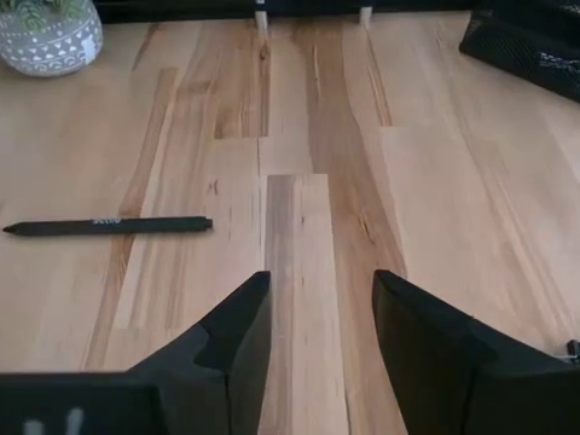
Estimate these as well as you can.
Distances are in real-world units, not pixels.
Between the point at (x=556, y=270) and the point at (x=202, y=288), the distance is 8.4in.
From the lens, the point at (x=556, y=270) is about 9.3in away.
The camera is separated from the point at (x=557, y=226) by 10.0in.
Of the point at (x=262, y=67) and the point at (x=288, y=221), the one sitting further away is the point at (x=262, y=67).
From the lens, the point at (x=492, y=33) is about 13.5in away.
